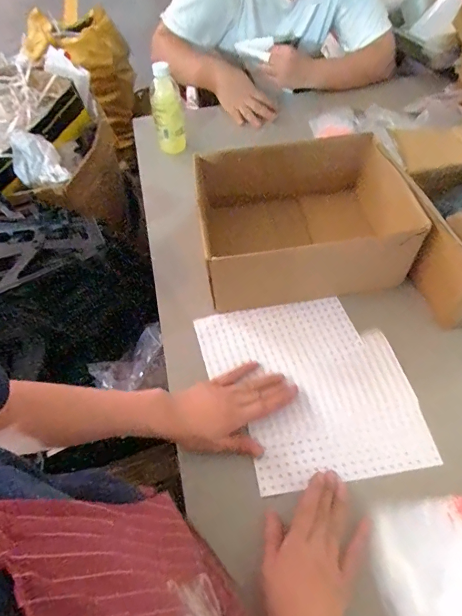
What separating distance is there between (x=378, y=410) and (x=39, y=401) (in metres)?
0.418

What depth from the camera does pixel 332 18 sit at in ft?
3.137

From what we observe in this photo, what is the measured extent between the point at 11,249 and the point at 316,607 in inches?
24.89

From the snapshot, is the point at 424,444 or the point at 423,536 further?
the point at 424,444

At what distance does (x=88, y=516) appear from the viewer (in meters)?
0.234

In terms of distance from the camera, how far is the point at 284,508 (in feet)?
1.543

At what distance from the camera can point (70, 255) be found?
0.606 metres

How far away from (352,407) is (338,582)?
0.203 meters

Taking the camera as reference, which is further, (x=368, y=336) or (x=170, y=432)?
(x=368, y=336)

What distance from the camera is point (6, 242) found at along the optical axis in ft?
2.180

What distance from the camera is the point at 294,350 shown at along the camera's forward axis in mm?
592

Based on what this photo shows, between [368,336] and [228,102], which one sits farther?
[228,102]

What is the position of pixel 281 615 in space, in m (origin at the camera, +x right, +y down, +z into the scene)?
(0.052, 0.313, 0.408)

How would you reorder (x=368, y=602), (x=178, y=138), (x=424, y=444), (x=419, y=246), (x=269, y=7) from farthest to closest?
(x=269, y=7) > (x=178, y=138) > (x=419, y=246) > (x=424, y=444) > (x=368, y=602)

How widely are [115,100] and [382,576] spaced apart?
1765 mm

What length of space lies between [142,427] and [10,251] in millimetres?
370

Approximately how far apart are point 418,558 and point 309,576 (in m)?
0.130

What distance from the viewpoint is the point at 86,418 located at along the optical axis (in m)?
0.454

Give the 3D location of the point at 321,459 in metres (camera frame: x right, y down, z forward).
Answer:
(0.115, 0.193, 0.508)

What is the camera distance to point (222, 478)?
486 millimetres

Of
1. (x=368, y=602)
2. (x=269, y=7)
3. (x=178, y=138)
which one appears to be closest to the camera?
(x=368, y=602)

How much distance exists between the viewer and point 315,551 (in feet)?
1.413

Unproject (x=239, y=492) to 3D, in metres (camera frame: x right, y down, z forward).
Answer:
(0.010, 0.221, 0.481)
